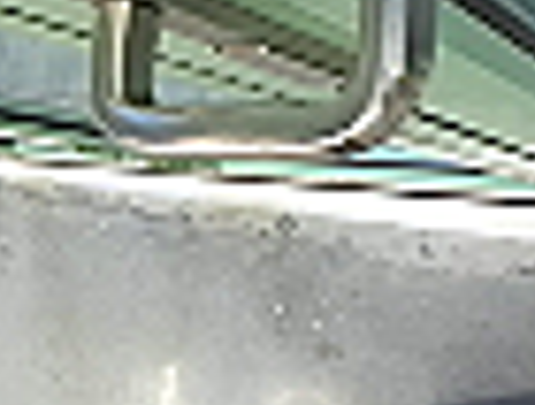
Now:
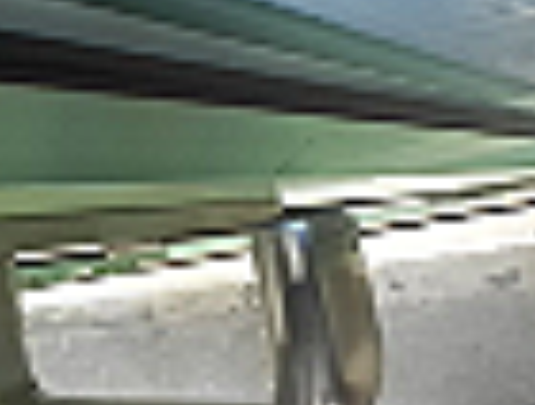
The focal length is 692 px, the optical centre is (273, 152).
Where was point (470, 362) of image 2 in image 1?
[474, 338]
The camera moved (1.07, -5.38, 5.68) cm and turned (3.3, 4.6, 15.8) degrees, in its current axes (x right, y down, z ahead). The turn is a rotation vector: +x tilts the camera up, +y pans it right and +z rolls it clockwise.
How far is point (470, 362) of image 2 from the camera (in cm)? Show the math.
Same point in image 1: (474, 338)
Lens distortion: small
Corrected for the turn = (474, 338) rotated by (-3.3, -4.6, -15.8) degrees = (466, 322)
Disparity in y = 322 - 362 = -40 px
Pixels from centre = 322 - 152 = 170 px
Depth = (focal length * move down - pixels from centre * move ahead) / disparity = (692 * (-5.38) - 170 * 5.68) / (-40) = (-3722.96 - 965.6) / (-40) = -4688.56 / (-40) = 117.2 cm
